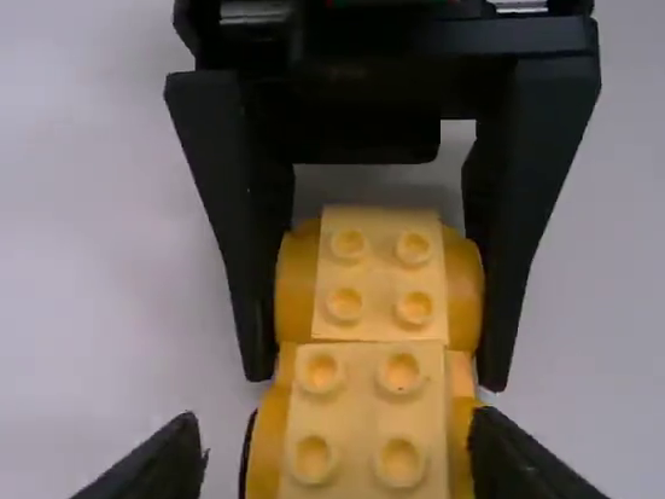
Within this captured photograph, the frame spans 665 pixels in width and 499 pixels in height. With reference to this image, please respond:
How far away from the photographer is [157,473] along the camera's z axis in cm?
7.0

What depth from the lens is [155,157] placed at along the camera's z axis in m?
0.190

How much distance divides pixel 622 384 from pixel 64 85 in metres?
0.251

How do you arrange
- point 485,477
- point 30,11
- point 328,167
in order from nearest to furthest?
point 485,477 → point 328,167 → point 30,11

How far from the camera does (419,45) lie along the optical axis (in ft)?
0.347

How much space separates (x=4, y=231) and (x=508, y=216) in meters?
0.171

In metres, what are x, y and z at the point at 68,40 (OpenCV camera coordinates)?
(-0.128, -0.101, 0.231)

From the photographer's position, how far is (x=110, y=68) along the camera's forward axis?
22.0cm

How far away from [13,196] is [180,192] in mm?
63

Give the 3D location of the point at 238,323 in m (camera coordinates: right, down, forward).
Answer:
(-0.025, 0.019, 0.123)

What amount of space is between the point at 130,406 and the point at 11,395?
36 millimetres

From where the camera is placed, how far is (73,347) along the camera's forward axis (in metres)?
0.147

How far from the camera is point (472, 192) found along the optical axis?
14.7 cm

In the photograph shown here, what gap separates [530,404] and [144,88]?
200 mm

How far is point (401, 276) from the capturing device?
4.63 inches

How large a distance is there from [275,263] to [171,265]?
0.056 m

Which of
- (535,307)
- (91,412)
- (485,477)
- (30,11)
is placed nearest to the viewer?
(485,477)

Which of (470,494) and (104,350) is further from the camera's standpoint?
(104,350)

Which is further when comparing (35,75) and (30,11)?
(30,11)

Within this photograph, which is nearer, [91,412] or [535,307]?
[91,412]

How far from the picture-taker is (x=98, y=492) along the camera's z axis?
0.202 feet

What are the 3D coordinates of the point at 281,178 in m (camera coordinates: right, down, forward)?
(-0.015, -0.022, 0.145)

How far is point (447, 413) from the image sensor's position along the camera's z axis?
0.098 meters
